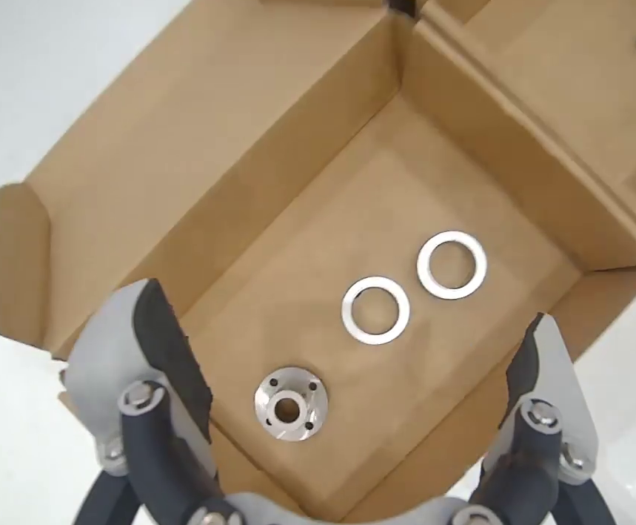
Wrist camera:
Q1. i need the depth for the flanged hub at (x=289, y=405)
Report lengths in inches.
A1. That's 10.3 inches.

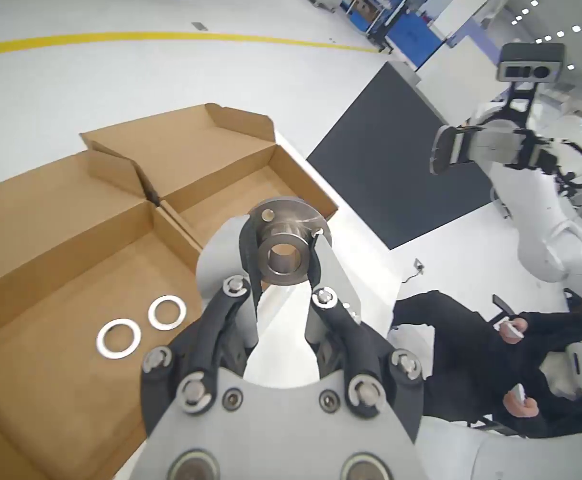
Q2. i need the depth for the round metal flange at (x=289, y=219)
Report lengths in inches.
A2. That's 5.1 inches.

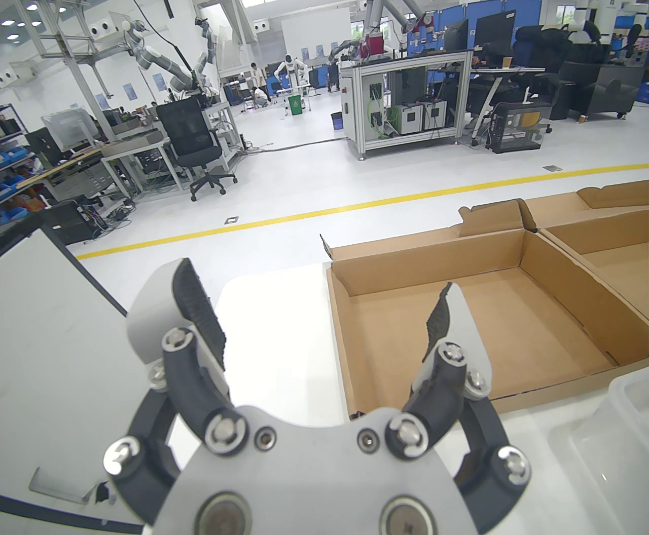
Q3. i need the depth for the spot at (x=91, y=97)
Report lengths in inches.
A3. That's 114.9 inches.

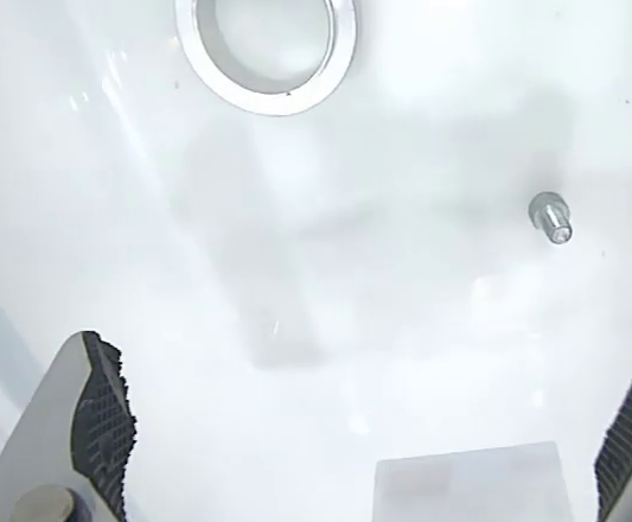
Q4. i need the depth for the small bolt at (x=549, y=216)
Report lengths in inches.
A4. That's 6.9 inches.

